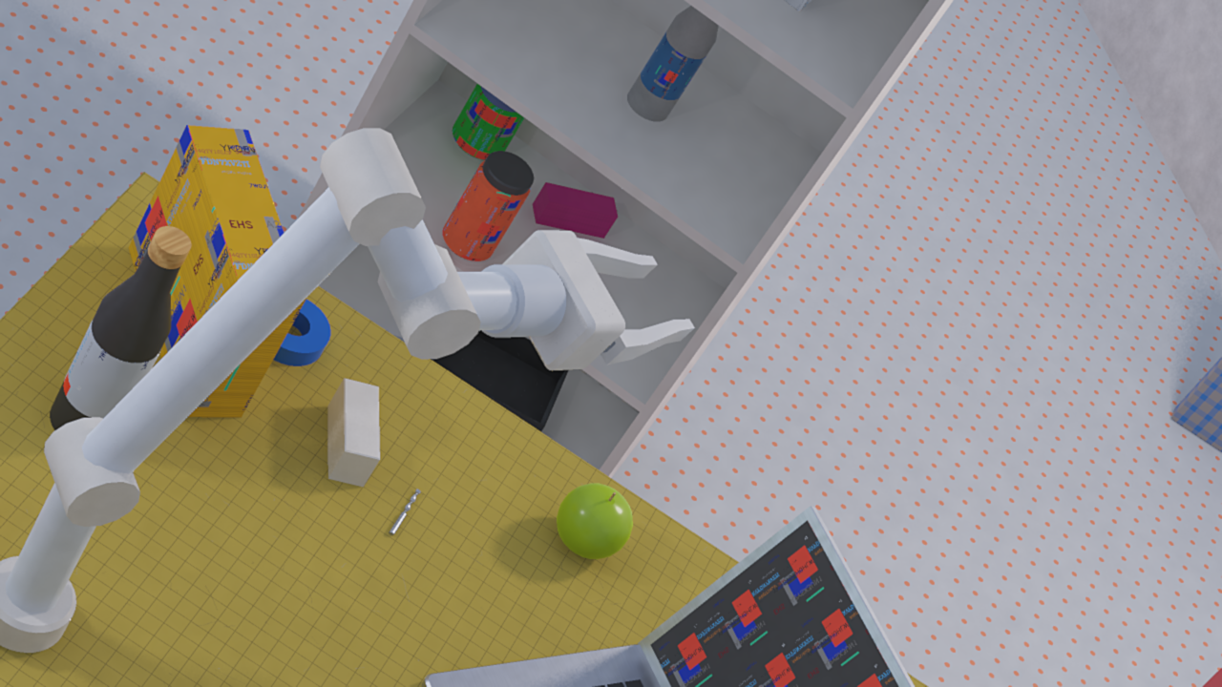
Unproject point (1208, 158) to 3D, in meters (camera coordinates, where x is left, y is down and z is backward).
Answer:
(-1.113, -0.344, -4.978)

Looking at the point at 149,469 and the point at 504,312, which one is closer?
the point at 504,312

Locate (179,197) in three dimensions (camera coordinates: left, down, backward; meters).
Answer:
(0.373, -0.127, -2.307)

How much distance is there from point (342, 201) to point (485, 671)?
22.82 inches

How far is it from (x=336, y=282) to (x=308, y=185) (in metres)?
0.207

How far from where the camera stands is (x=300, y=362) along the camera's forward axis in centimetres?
239.5

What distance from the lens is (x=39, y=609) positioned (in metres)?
2.049

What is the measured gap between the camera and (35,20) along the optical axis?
155.00 inches

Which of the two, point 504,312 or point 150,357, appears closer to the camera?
point 504,312

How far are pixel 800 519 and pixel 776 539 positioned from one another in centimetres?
2.8

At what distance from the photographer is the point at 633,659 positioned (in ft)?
7.636

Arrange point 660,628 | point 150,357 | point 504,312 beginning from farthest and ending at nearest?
point 660,628 > point 150,357 > point 504,312

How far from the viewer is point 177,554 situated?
7.206ft

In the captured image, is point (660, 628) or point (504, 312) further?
point (660, 628)

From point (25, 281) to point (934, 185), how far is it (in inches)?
68.95

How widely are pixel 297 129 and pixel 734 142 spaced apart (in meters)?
0.835

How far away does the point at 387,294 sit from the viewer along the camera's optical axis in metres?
1.877

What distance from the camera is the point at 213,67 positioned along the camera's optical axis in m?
4.044

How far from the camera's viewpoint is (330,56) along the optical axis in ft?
13.723

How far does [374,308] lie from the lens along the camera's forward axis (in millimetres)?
3830

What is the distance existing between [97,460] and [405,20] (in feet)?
4.964

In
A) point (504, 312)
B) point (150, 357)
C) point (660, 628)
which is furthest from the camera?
point (660, 628)

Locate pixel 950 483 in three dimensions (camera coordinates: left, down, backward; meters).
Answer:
(-0.530, 0.218, -4.167)
